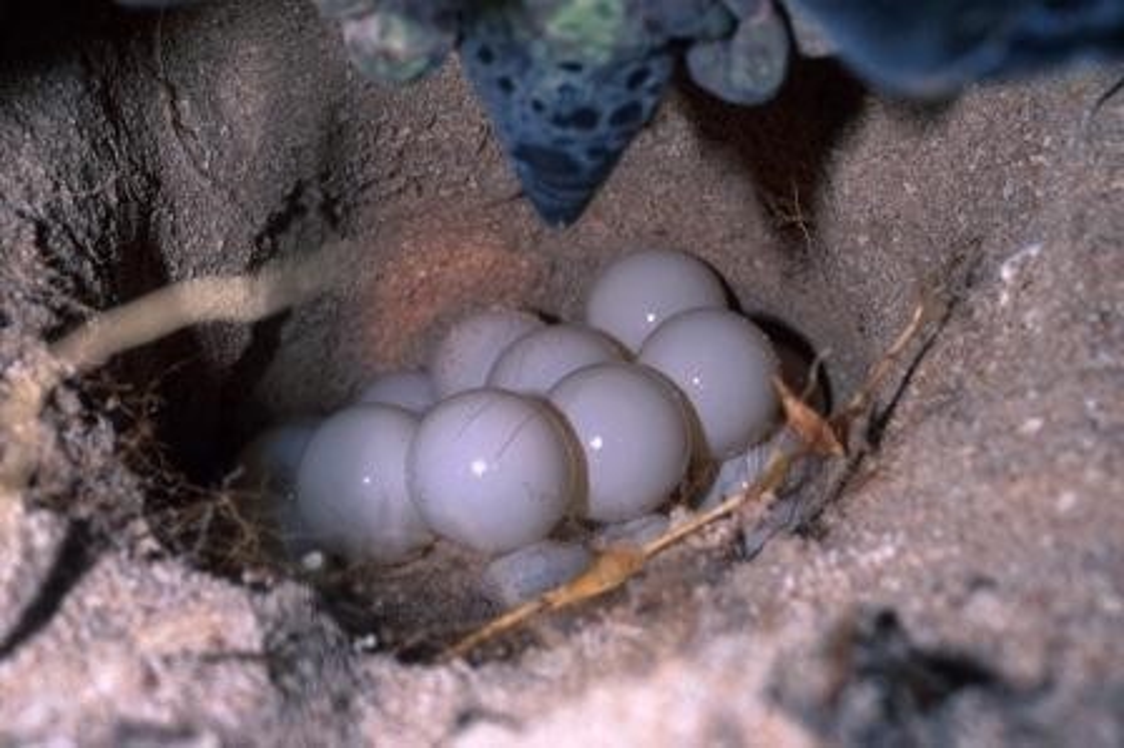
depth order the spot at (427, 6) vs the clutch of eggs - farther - the clutch of eggs
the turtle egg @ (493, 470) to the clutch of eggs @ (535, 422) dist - 0.018 meters
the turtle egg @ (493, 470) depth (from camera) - 0.556 meters
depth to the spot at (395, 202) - 0.659 meters
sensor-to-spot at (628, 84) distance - 0.454 meters
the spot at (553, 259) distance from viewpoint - 0.689 meters
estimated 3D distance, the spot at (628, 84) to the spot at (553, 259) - 0.237 meters
